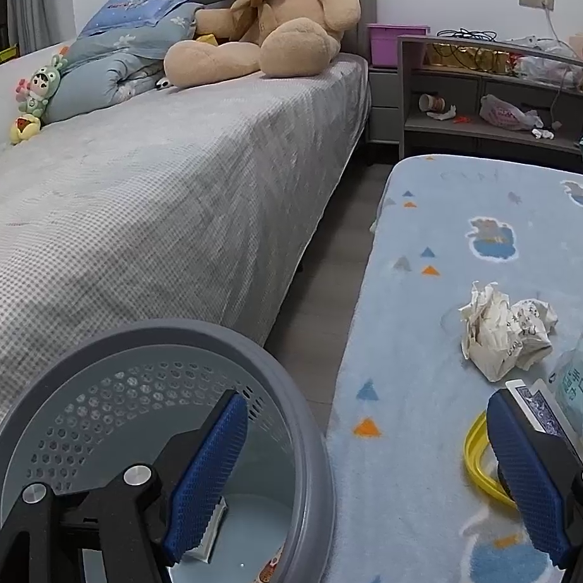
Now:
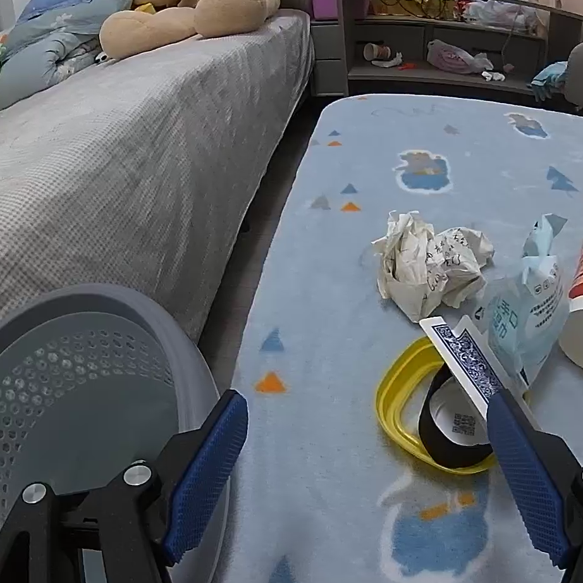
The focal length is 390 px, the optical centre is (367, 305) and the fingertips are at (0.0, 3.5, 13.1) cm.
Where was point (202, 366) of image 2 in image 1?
[307, 408]
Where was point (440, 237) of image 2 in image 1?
[516, 308]
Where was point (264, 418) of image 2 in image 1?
[362, 458]
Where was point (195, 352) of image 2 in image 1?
[301, 395]
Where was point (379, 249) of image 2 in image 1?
[464, 316]
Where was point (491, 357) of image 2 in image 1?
[560, 414]
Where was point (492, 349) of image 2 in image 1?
[561, 408]
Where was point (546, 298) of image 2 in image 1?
out of view
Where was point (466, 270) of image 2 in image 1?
[539, 339]
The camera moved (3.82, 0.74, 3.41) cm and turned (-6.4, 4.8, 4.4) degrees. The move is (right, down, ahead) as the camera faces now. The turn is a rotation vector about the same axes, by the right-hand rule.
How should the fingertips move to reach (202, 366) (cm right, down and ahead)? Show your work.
Same point in image 1: (307, 408)
Lens distortion: too large to triangulate
Depth ≈ 18.8 cm
Right of the camera ≈ -8.6 cm
Down from the camera ≈ 3.1 cm
From the fingertips = (right, down, depth) - fingertips = (-8.6, 3.1, 18.8) - (0.0, 3.5, 13.1) = (-8.6, -0.4, 5.7) cm
Would the fingertips close on that exact spot? no
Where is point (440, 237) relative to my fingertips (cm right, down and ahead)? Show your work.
Same point in image 1: (516, 308)
Lens distortion: too large to triangulate
Depth ≈ 23.8 cm
Right of the camera ≈ 4.6 cm
Down from the camera ≈ -4.3 cm
From the fingertips = (right, down, depth) - fingertips = (4.6, -4.3, 23.8) - (0.0, 3.5, 13.1) = (4.6, -7.8, 10.7) cm
Would the fingertips close on that exact spot? no
